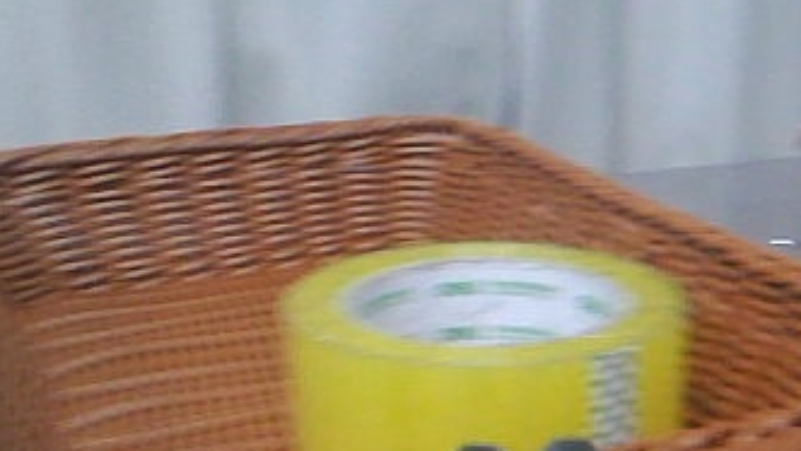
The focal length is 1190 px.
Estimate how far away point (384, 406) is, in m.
0.283
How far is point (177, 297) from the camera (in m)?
0.471
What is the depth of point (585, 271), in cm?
35.4
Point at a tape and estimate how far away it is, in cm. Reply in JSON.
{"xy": [428, 353], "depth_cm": 28.5}
